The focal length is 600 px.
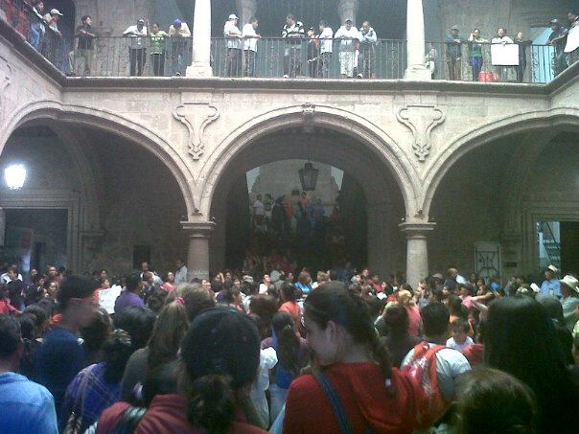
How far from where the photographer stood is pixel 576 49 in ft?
41.6

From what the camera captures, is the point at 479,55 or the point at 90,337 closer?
the point at 90,337

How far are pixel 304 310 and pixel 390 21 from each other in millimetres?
16713

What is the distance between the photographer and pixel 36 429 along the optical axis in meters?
2.42

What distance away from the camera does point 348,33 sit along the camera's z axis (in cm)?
1406

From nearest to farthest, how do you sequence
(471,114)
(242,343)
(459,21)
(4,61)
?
1. (242,343)
2. (4,61)
3. (471,114)
4. (459,21)

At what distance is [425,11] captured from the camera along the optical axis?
1688 centimetres

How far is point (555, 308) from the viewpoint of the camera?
15.7 ft

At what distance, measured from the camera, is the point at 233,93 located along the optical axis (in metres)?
13.2

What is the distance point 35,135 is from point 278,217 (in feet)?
24.9

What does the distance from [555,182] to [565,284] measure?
33.0 ft

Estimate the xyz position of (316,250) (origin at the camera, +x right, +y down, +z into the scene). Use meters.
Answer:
(0.85, 1.05, 18.59)

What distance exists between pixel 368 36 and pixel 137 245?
8.21 meters

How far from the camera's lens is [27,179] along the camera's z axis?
16391mm

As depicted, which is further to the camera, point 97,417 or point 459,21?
point 459,21

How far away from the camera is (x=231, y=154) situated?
13117mm

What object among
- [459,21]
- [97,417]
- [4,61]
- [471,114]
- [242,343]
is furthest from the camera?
[459,21]

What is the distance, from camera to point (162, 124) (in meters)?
13.1

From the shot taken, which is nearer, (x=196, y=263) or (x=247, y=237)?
(x=196, y=263)

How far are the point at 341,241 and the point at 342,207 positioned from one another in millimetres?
1467

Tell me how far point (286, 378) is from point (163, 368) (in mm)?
1990

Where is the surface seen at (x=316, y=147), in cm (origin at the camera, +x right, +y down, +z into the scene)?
(75, -193, 1644)

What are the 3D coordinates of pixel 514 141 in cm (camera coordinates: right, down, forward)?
(586, -198, 1554)
